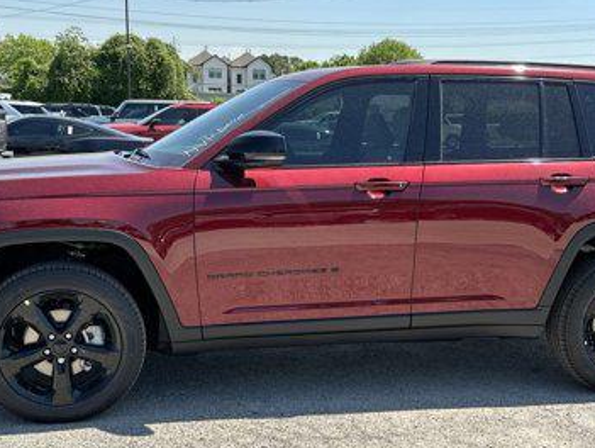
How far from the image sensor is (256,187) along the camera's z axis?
3943 millimetres

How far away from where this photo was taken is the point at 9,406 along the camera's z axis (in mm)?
3858

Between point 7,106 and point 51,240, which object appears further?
point 7,106

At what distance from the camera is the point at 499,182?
4.17 metres

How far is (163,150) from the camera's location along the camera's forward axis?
4.41 m

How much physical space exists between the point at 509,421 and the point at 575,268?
98cm

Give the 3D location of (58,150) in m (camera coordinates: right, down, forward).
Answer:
(-4.23, -1.30, 14.35)

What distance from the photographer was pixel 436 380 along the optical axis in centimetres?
461

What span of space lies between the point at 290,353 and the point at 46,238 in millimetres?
1875

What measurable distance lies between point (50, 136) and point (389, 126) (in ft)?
37.0

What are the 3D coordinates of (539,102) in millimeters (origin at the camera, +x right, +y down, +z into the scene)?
(1326, -662, 4380)

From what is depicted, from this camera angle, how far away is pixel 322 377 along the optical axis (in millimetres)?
4656

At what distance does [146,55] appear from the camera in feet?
185

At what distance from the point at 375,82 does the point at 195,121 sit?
119 centimetres

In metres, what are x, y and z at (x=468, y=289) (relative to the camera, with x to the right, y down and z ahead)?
(0.91, 0.35, 4.21)

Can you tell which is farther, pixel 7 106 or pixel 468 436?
pixel 7 106

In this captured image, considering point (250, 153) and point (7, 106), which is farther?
point (7, 106)

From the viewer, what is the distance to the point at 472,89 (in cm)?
432

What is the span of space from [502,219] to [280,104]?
4.26ft

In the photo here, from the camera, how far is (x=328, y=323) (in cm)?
409

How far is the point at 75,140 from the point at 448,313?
427 inches
